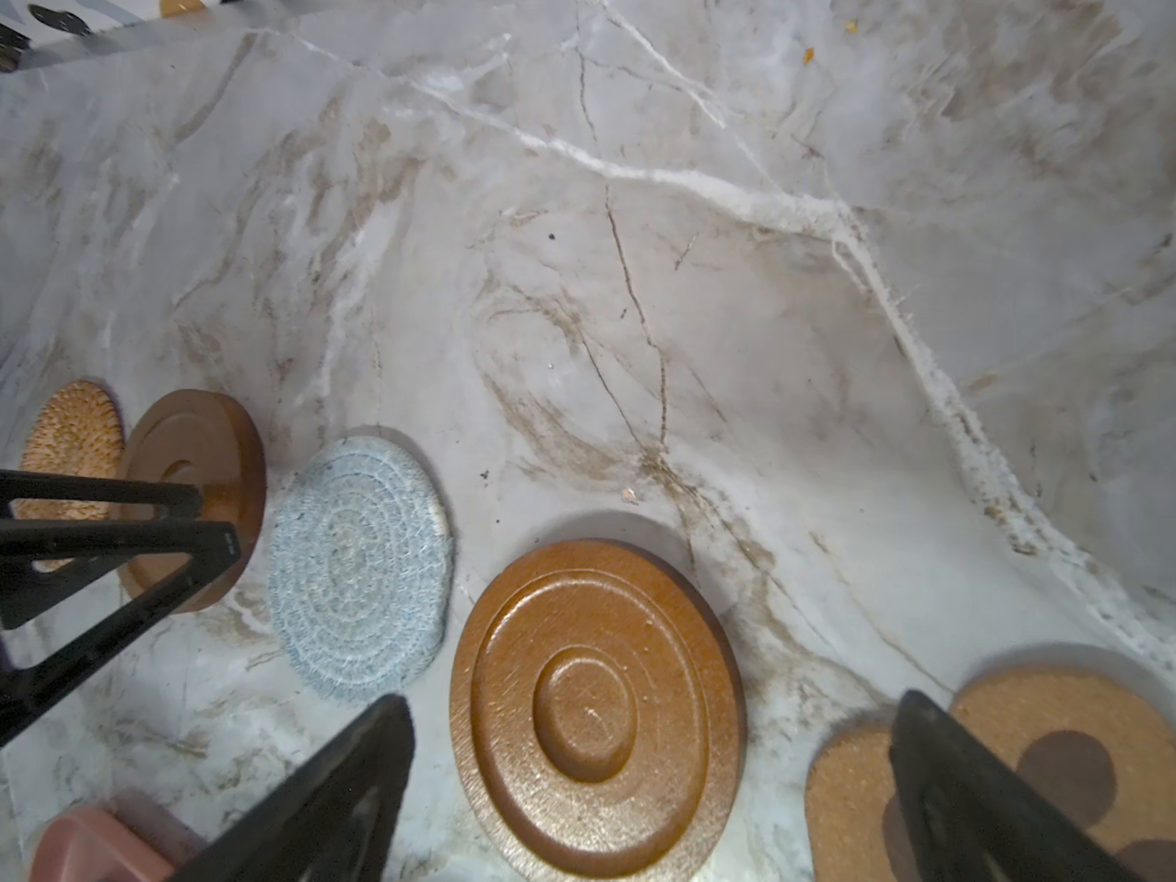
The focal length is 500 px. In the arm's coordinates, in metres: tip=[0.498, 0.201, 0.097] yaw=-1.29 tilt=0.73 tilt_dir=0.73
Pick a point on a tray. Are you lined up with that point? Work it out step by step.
Tray: pixel (99, 846)
Where the gripper would land if it went straight down: (723, 646)
Error right in the picture ≈ -0.334 m
Error up in the picture ≈ -0.117 m
Picture right, in the arm's axes = (cos(yaw), sin(yaw)) = (cos(-1.29), sin(-1.29)) = (0.277, -0.961)
Picture up, in the arm's axes = (-sin(yaw), cos(yaw)) = (0.961, 0.277)
Move = error right × picture right + error up × picture up = -0.334 × (0.277, -0.961) + (-0.117) × (0.961, 0.277) = (-0.205, 0.289) m
New position = tip + move = (0.498, 0.201) + (-0.205, 0.289) = (0.293, 0.490) m
Length of the move = √((-0.205)² + 0.289²) = 0.354 m
Lined up (within 0.02 m)? 0.354 ≥ 0.02, so no
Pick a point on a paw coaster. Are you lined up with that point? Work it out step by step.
Paw coaster: pixel (1134, 787)
Where the gripper would land if it went straight down: (723, 646)
Error right in the picture ≈ 0.101 m
Error up in the picture ≈ -0.026 m
Picture right, in the arm's axes = (cos(yaw), sin(yaw)) = (cos(-1.29), sin(-1.29)) = (0.277, -0.961)
Picture up, in the arm's axes = (-sin(yaw), cos(yaw)) = (0.961, 0.277)
Move = error right × picture right + error up × picture up = 0.101 × (0.277, -0.961) + (-0.026) × (0.961, 0.277) = (0.003, -0.104) m
New position = tip + move = (0.498, 0.201) + (0.003, -0.104) = (0.501, 0.097) m
Length of the move = √(0.003² + (-0.104)²) = 0.104 m
Lined up (within 0.02 m)? 0.104 ≥ 0.02, so no
